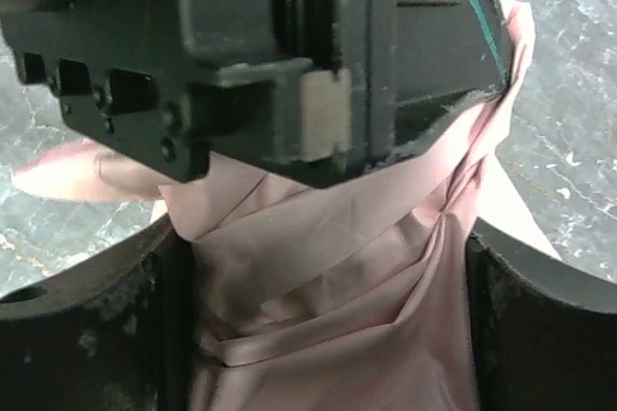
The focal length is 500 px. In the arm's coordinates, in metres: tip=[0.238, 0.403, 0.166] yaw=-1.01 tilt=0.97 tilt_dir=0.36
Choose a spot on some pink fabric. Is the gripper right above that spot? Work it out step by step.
Pink fabric: pixel (335, 298)
Spot straight below the gripper: (319, 199)
Gap right in the picture ≈ -0.008 m (measured parallel to the ground, though from here the point appears right of the landing spot)
Gap up in the picture ≈ -0.019 m
Picture right, in the arm's axes = (cos(yaw), sin(yaw)) = (cos(-1.01), sin(-1.01)) = (0.532, -0.847)
Picture up, in the arm's axes = (-sin(yaw), cos(yaw)) = (0.847, 0.532)
Move = gap right * picture right + gap up * picture up = -0.008 * (0.532, -0.847) + (-0.019) * (0.847, 0.532) = (-0.020, -0.003) m
New position = tip + move = (0.238, 0.403) + (-0.020, -0.003) = (0.218, 0.400) m
Distance to move = sqrt((-0.020)^2 + (-0.003)^2) = 0.02022 m
Lined up (within 0.02 m)? 0.02022 >= 0.02, so no
